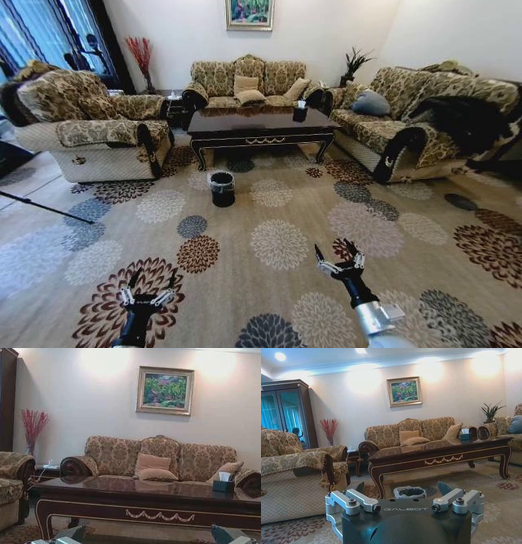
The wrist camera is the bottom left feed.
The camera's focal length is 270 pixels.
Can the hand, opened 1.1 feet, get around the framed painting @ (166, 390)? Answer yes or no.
No.

